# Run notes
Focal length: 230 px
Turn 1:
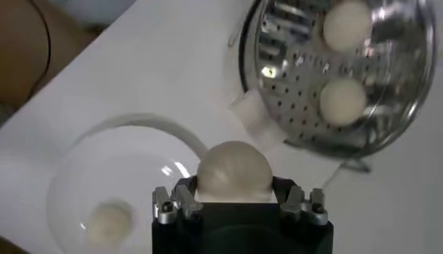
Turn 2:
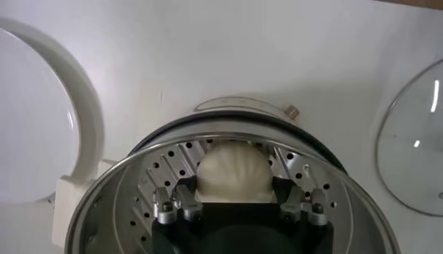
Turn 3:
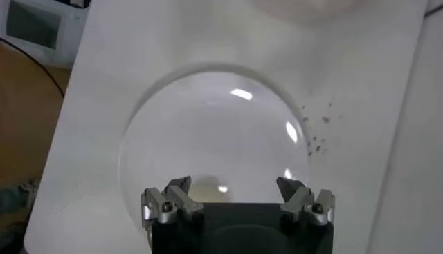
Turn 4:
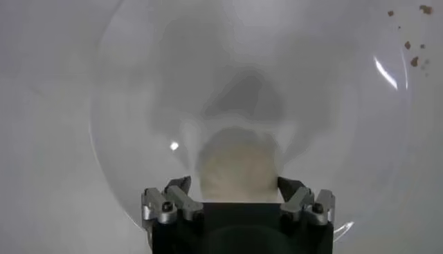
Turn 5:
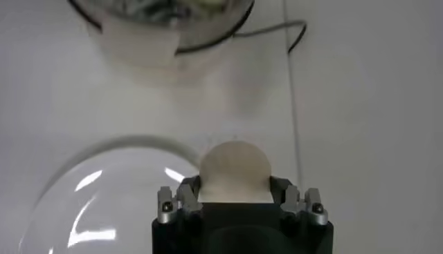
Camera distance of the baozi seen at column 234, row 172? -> The baozi seen at column 234, row 172 sits about 23 cm away.
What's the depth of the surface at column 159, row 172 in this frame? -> Estimated at 40 cm.
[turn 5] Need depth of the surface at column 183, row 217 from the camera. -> 15 cm.
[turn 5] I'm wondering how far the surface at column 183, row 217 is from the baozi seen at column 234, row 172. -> Around 9 cm.
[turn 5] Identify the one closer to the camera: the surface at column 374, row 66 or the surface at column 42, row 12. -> The surface at column 42, row 12, by the look of it.
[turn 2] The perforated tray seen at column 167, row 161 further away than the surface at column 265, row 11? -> No.
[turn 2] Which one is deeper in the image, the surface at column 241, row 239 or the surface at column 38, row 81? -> The surface at column 38, row 81 is more distant.
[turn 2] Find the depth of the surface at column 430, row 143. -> Looks like 37 cm.
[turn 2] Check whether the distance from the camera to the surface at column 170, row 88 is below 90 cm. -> Yes.
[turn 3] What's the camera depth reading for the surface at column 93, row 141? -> It's about 37 cm away.
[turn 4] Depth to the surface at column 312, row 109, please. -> Roughly 25 cm.
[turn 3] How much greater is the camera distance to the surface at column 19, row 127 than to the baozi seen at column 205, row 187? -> Around 64 cm, I think.
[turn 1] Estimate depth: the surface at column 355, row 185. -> The surface at column 355, row 185 sits about 57 cm away.
